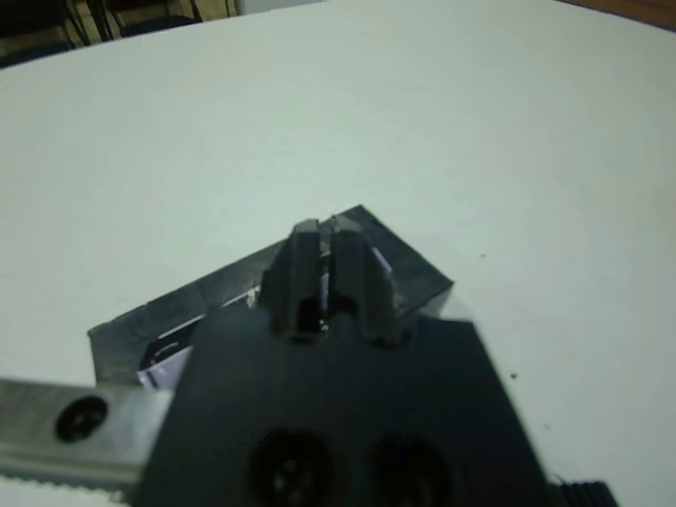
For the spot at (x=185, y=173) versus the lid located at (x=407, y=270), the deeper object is the spot at (x=185, y=173).
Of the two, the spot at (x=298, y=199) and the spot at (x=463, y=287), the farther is the spot at (x=298, y=199).
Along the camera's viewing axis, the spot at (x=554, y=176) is 20.5 cm out.
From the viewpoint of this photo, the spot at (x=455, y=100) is 27.4 cm away.
